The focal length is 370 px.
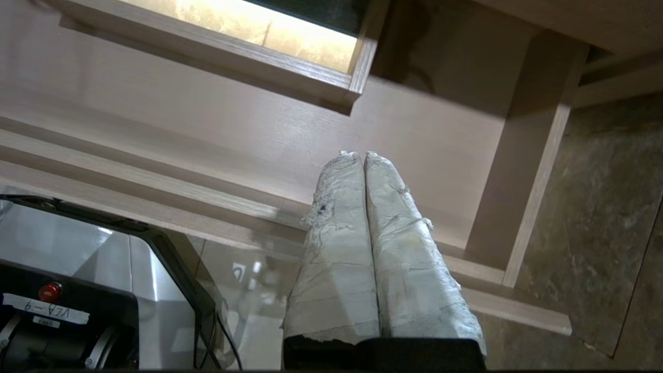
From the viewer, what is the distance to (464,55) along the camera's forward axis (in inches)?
22.13

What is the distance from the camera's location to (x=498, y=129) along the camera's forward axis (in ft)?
1.882

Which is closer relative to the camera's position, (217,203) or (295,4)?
(217,203)

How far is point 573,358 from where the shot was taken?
0.477 m

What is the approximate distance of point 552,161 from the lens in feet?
1.526

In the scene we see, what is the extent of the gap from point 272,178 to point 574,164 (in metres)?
0.476

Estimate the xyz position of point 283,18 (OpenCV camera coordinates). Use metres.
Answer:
(-0.076, -0.264, 0.564)

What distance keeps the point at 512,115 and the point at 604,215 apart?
189mm

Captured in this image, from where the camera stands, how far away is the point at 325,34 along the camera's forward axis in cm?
56.7

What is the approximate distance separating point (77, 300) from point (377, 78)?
0.577 metres

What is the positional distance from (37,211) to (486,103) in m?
0.712

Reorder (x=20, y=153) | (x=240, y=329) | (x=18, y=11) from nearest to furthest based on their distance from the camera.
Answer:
(x=20, y=153), (x=18, y=11), (x=240, y=329)

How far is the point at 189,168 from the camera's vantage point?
54.6 cm

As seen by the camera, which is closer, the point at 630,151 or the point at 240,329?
the point at 630,151

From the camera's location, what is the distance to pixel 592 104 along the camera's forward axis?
0.559 m

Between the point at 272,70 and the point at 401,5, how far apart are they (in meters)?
0.244

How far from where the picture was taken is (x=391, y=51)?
21.84 inches

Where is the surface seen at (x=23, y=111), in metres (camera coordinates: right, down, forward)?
(-0.447, -0.108, 0.516)

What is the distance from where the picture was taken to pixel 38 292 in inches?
21.65

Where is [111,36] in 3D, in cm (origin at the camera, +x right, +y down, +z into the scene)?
(-31.5, -21.4, 50.9)

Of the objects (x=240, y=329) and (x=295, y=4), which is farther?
(x=240, y=329)

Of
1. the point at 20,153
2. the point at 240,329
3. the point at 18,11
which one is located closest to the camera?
the point at 20,153

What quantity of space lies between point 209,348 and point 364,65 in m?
0.575
